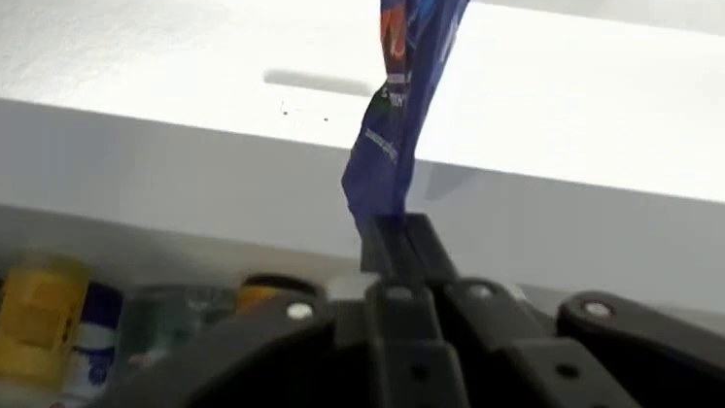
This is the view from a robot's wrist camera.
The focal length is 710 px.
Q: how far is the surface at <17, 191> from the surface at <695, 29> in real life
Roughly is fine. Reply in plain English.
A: distance from the surface at <695, 29> to the surface at <17, 191> is roughly 28 in
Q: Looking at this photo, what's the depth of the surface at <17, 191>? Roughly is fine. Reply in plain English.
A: Seen from the camera, the surface at <17, 191> lies at a depth of 13 in.
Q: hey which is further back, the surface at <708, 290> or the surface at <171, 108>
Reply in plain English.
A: Between the surface at <708, 290> and the surface at <171, 108>, the object deeper in the scene is the surface at <171, 108>.
